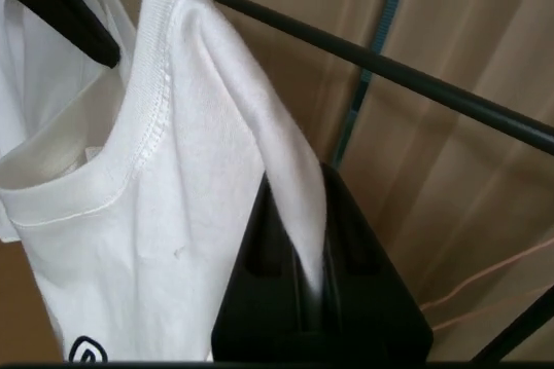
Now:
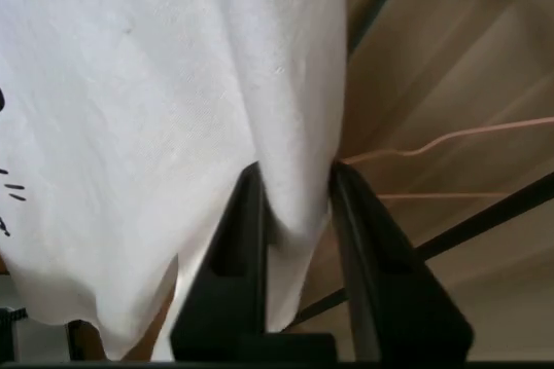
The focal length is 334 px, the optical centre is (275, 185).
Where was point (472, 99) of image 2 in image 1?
[449, 201]
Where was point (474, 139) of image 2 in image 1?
[464, 232]
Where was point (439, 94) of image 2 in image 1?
[419, 202]
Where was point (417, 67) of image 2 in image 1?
[393, 184]
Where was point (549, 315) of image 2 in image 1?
out of view
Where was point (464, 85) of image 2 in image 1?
[439, 192]
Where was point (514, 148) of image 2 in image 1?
[502, 233]
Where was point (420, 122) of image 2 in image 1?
[412, 227]
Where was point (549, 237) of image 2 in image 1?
out of view
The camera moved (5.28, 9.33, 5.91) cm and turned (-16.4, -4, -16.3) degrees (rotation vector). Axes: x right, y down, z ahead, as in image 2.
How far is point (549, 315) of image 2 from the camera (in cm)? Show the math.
Match in image 1: out of view, so can't triangulate
Depth by eye ≈ 53.2 cm
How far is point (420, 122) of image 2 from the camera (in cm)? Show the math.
Match in image 1: (412, 227)
Lens distortion: small
Without the rotation = (412, 227) rotated by (16.4, 4, 16.3) degrees = (434, 173)
Parallax in y = 173 - 122 = 51 px
Pixels from centre = 173 - 185 = -12 px
Depth = (focal length · move down - pixels from centre · move ahead) / parallax = (334 · 9.33 - (-12) · 5.91) / 51 = (3116.22 - (-70.92)) / 51 = 3187.14 / 51 = 62.5 cm
